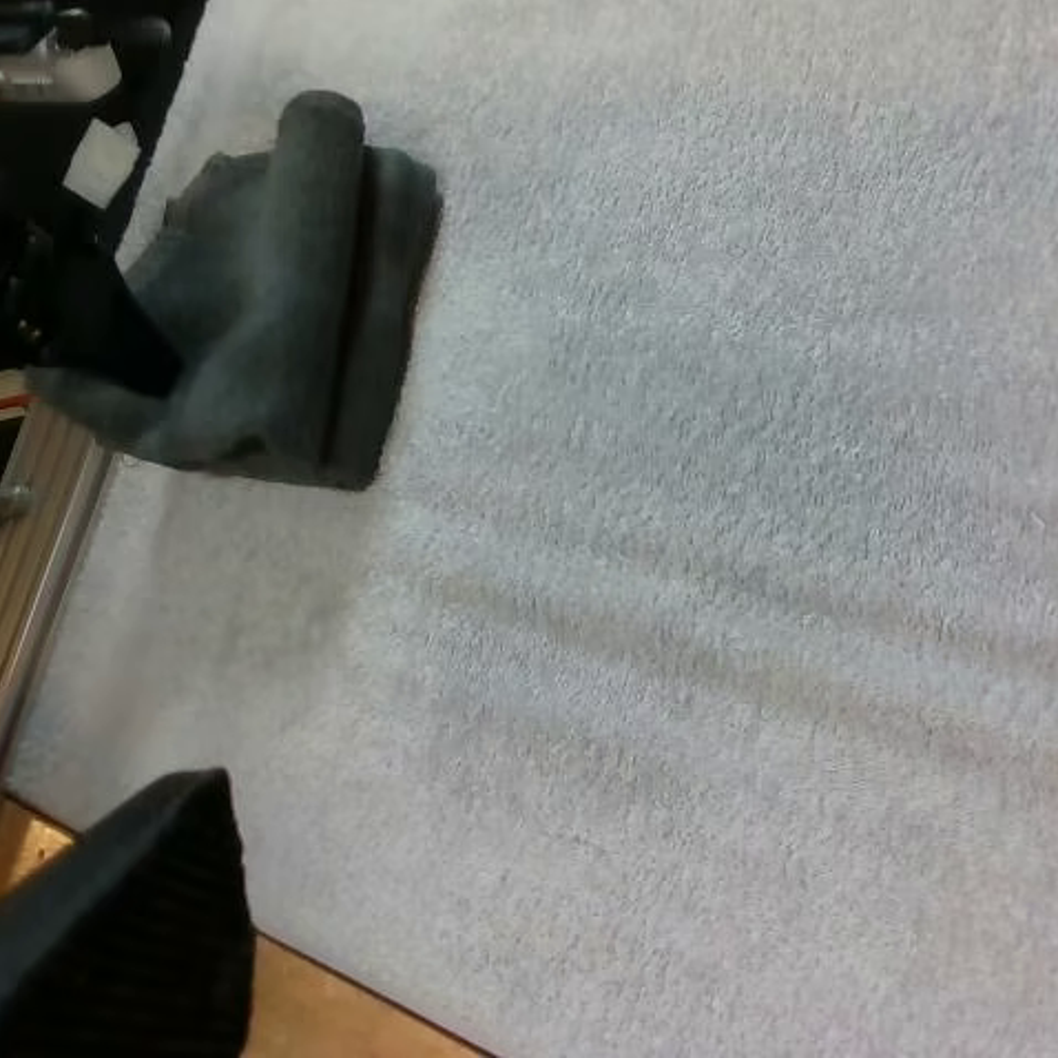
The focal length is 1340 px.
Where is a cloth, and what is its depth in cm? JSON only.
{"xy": [277, 277], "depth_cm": 57.3}
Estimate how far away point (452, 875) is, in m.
0.483
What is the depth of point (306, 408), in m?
0.554
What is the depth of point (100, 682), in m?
0.646
